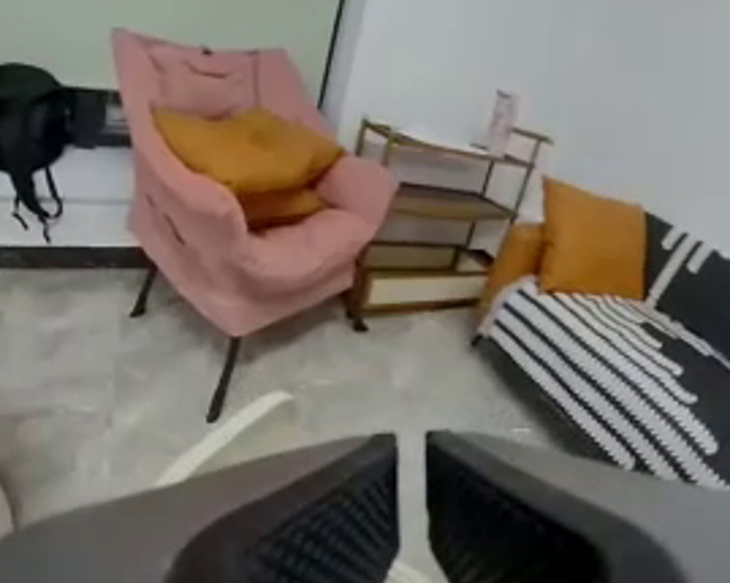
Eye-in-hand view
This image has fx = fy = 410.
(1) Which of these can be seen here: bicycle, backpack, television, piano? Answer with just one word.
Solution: Backpack
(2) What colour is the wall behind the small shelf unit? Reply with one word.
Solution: White
(3) The pink armchair seen at (232,220) is how far from the camera, in m? Answer in JSON.
Solution: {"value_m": 0.77}
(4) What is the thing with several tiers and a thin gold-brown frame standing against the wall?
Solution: A small shelf unit
